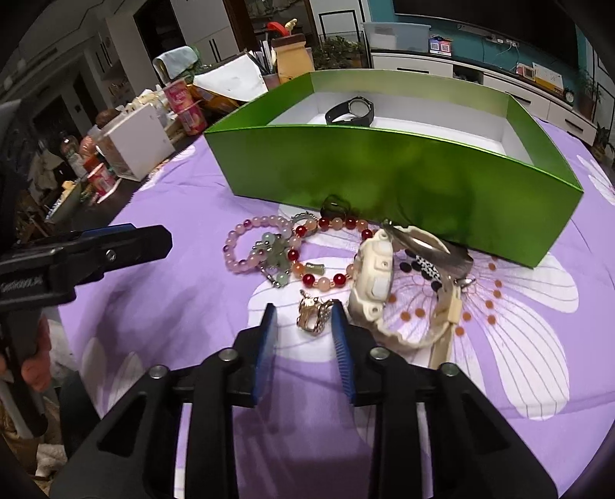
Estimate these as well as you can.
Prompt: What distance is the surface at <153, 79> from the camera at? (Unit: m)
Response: The camera is 2.245 metres from the surface at <153, 79>.

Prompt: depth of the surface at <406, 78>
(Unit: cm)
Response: Roughly 21.3 centimetres.

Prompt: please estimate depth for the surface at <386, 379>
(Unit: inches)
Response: Roughly 2.4 inches from the viewpoint.

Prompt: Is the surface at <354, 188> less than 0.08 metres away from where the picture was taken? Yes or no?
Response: no

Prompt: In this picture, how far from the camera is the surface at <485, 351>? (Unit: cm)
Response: That's 9.4 centimetres.

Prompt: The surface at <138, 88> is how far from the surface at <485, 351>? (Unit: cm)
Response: About 401.0 centimetres.

